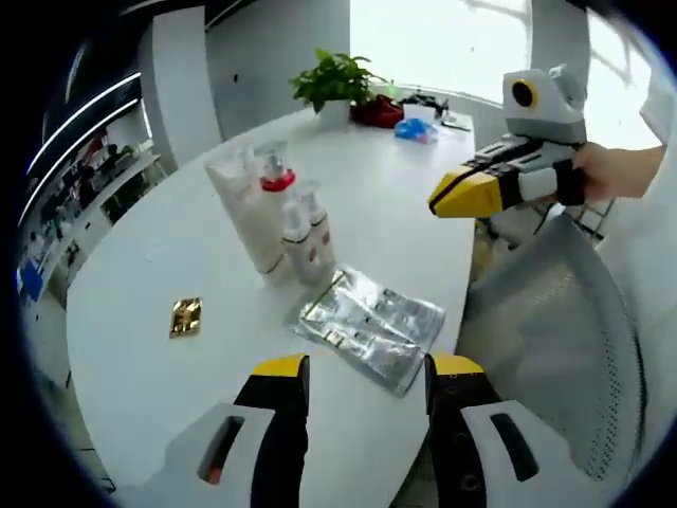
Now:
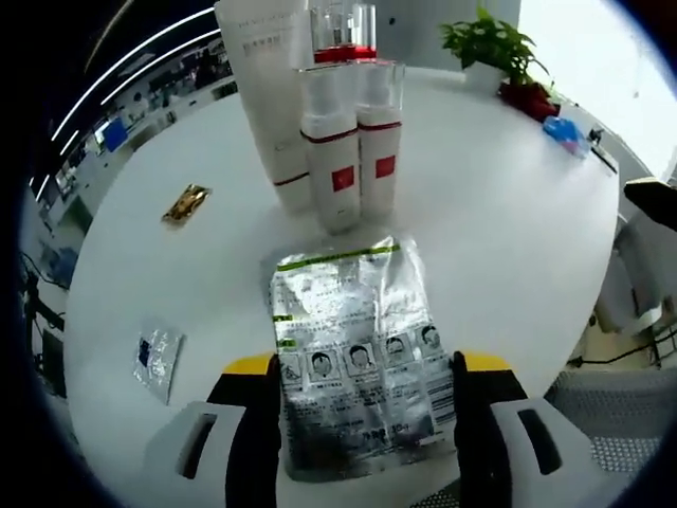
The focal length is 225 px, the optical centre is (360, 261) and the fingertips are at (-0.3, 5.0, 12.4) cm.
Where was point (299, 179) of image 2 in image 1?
[278, 264]
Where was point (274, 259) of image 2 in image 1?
[295, 315]
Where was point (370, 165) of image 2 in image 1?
[319, 241]
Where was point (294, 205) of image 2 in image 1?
[277, 280]
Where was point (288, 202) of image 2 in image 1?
[272, 280]
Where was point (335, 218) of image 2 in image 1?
[314, 275]
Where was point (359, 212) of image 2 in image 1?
[320, 267]
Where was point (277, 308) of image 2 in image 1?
[320, 333]
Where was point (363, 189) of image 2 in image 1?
[319, 254]
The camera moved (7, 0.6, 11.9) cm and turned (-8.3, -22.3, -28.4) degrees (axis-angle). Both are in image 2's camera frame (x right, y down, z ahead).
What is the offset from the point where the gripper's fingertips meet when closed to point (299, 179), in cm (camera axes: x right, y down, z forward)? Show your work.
Same point in image 1: (278, 264)
Lens distortion: small
Corrected for the turn = (278, 264) rotated by (8.3, 22.3, 28.4) degrees = (381, 216)
Disparity in x = 381 - 299 = 82 px
Pixels from centre = 381 - 360 = 21 px
Depth = (focal length · move right - pixels from centre · move ahead) / disparity = (225 · 7 - 21 · 11.9) / 82 = (1575 - 249.9) / 82 = 1325.1 / 82 = 16.2 cm
Right of the camera ≈ -4.7 cm
Down from the camera ≈ -6.3 cm
From the fingertips = (right, down, depth) - fingertips = (-4.7, -6.3, 16.2) - (-0.3, 5.0, 12.4) = (-4.4, -11.3, 3.8) cm
Between the fingers? no
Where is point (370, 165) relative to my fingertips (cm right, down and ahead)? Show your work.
Same point in image 1: (319, 241)
Lens distortion: small
Corrected for the turn = (319, 241) rotated by (8.3, 22.3, 28.4) degrees = (428, 212)
Disparity in x = 428 - 370 = 58 px
Pixels from centre = 428 - 360 = 68 px
Depth = (focal length · move right - pixels from centre · move ahead) / disparity = (225 · 7 - 68 · 11.9) / 58 = (1575 - 809.2) / 58 = 765.8 / 58 = 13.2 cm
Right of the camera ≈ 0.7 cm
Down from the camera ≈ -6.0 cm
From the fingertips = (right, down, depth) - fingertips = (0.7, -6.0, 13.2) - (-0.3, 5.0, 12.4) = (1.0, -11.0, 0.8) cm
Between the fingers? no
